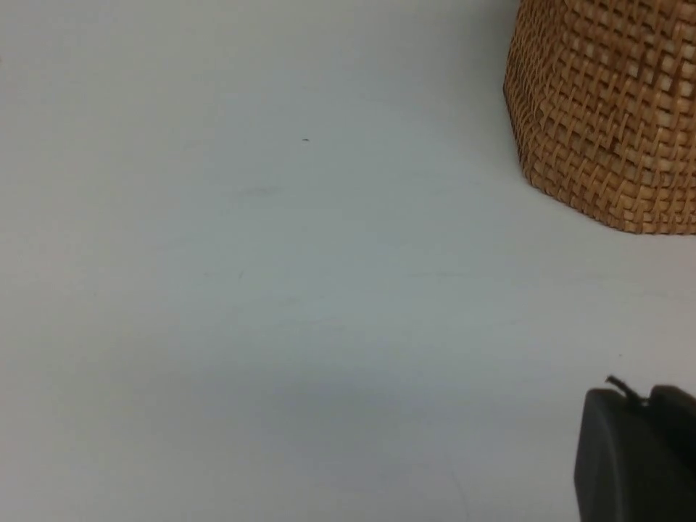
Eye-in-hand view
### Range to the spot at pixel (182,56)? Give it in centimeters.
43 cm

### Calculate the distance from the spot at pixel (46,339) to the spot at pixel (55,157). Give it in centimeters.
12 cm

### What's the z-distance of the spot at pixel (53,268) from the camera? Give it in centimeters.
29 cm

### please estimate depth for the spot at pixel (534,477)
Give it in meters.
0.22 m

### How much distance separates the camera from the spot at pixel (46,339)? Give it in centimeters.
26 cm

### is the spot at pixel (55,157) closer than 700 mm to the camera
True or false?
true

